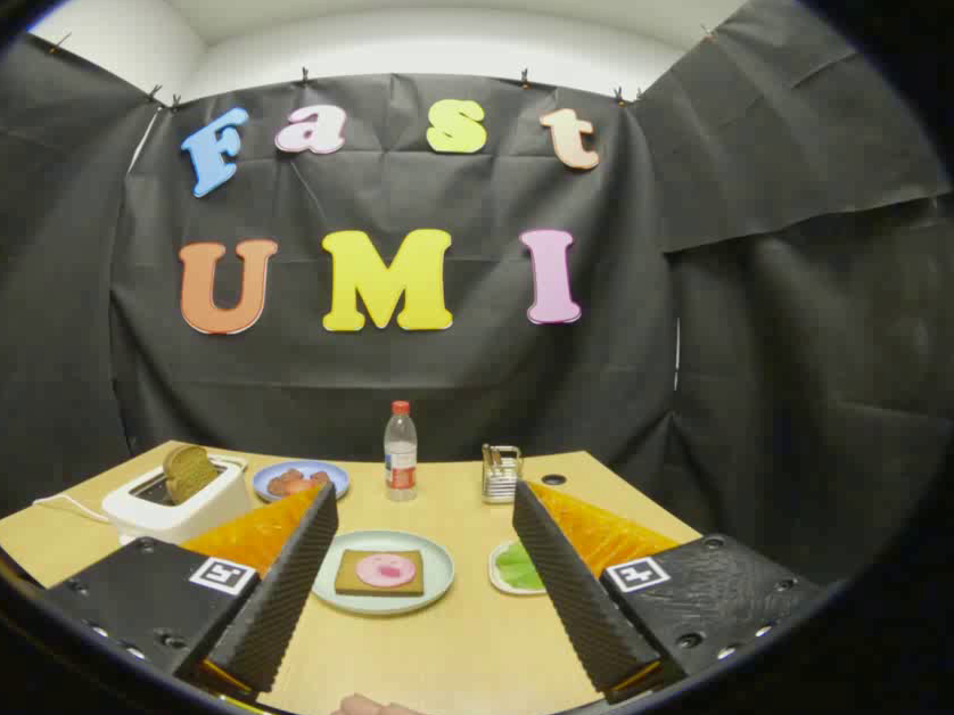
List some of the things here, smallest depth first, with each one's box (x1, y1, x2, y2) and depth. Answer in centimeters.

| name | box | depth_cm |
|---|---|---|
| brown bread slice | [335, 550, 425, 597] | 33.5 |
| pink ham slice | [356, 553, 416, 587] | 36.6 |
| green lettuce leaf | [495, 542, 544, 591] | 39.0 |
| white plate | [312, 531, 455, 616] | 39.4 |
| clear plastic bottle | [384, 401, 418, 501] | 63.4 |
| colorful foam letter | [179, 239, 278, 335] | 91.0 |
| colorful foam letter | [181, 107, 248, 197] | 91.8 |
| colorful foam letter | [274, 105, 347, 155] | 97.2 |
| colorful foam letter | [322, 229, 452, 331] | 100.1 |
| colorful foam letter | [520, 230, 582, 324] | 100.9 |
| colorful foam letter | [426, 99, 487, 154] | 101.3 |
| colorful foam letter | [540, 108, 599, 170] | 102.0 |
| black cloth | [113, 75, 673, 480] | 102.8 |

